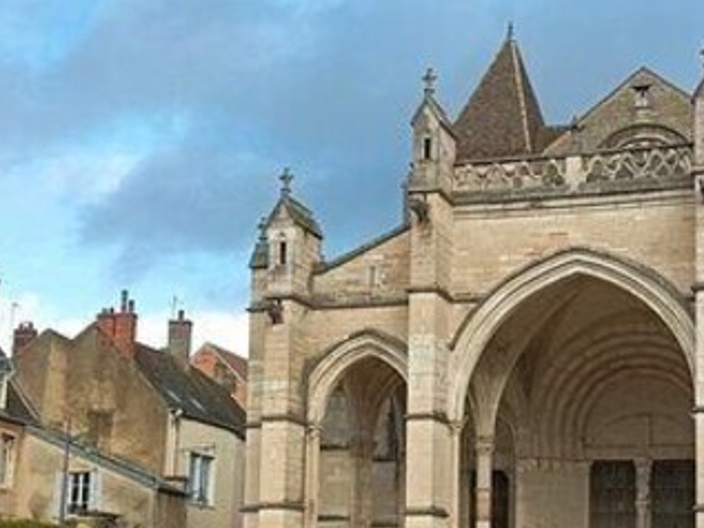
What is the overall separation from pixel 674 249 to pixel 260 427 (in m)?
9.58

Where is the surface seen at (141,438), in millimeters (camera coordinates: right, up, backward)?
(-6140, -5140, -43277)

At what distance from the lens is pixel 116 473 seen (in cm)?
4018

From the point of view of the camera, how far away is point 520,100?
1468 inches

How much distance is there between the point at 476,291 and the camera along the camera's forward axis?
30425 mm

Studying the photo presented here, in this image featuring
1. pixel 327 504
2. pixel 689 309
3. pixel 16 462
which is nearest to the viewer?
pixel 689 309

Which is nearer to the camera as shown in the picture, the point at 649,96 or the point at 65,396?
the point at 649,96

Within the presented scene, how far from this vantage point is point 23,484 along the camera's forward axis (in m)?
39.6

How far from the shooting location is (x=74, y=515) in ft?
131

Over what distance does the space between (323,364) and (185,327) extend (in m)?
21.3

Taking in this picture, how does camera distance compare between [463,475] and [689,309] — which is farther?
[463,475]

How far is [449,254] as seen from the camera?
30.8 meters

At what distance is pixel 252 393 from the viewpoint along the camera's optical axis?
105ft

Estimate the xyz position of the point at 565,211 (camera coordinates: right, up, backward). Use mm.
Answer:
(4500, 1106, -30093)

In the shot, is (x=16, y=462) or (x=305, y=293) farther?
(x=16, y=462)

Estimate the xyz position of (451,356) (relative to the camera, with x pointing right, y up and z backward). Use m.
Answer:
(2.10, -1.93, -30.04)

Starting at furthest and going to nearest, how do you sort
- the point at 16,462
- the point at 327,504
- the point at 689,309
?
the point at 16,462 > the point at 327,504 > the point at 689,309

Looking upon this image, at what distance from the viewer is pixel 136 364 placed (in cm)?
4422

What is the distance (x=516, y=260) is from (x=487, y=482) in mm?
5184

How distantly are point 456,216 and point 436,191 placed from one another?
3.74 feet

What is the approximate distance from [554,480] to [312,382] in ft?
22.9

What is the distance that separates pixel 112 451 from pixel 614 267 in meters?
19.5

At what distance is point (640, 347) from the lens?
3399cm
